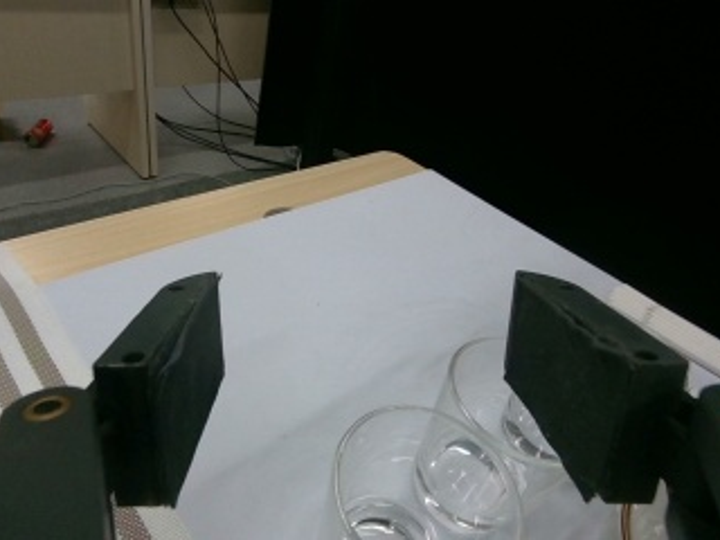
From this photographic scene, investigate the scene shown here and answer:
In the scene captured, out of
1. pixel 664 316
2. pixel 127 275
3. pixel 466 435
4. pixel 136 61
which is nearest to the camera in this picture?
pixel 466 435

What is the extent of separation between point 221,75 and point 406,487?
1.70 m

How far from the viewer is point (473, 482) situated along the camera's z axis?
223 mm

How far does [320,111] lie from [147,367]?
1.60m

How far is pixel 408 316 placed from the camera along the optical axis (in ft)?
1.28

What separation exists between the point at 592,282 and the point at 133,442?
0.49 m

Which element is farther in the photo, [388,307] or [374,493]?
[388,307]

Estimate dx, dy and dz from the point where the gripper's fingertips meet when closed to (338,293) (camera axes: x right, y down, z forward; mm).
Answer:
(-20, 11, 282)

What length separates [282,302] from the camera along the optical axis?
37.4 centimetres

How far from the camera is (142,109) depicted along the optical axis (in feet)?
5.23

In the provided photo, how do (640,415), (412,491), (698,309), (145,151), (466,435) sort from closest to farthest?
1. (640,415)
2. (466,435)
3. (412,491)
4. (698,309)
5. (145,151)

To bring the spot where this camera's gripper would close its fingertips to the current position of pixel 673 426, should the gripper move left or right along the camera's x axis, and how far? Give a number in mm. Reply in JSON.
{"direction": "right", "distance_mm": 39}

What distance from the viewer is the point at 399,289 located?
41.7 centimetres

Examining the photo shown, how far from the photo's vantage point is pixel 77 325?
314mm

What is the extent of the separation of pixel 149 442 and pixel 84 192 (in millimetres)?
1808

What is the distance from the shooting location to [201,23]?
1.52 metres

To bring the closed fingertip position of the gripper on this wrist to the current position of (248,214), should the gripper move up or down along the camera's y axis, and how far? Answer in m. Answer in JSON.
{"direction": "up", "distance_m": 0.064}

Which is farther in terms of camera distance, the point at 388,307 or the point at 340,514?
the point at 388,307

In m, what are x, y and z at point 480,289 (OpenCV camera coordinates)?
(0.106, 0.017, 0.441)

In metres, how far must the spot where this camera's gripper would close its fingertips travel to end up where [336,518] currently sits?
0.10

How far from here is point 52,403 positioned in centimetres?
6.5

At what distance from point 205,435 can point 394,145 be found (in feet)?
4.48

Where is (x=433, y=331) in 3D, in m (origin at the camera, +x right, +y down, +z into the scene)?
(0.056, 0.048, 0.383)

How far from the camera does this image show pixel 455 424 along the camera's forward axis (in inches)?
8.33

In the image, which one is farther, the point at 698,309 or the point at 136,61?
the point at 136,61

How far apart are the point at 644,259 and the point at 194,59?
144.0 centimetres

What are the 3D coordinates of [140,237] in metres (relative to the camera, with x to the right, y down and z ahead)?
(-0.200, -0.030, 0.433)
